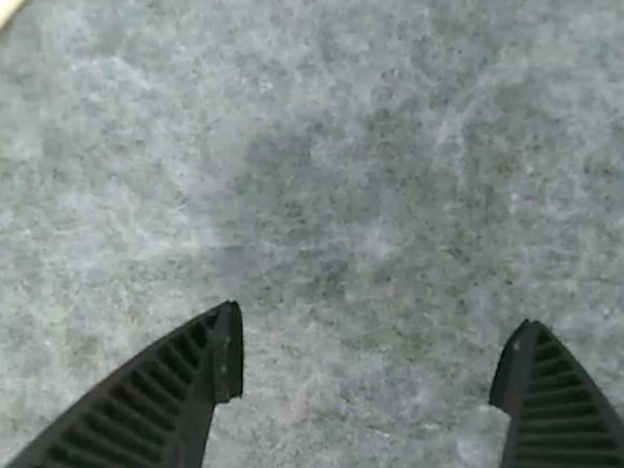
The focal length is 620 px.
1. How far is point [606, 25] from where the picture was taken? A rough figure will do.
13 centimetres, roughly.
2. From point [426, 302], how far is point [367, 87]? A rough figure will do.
roughly 5 centimetres
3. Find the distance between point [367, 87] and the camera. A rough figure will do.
I'd estimate 13 centimetres.
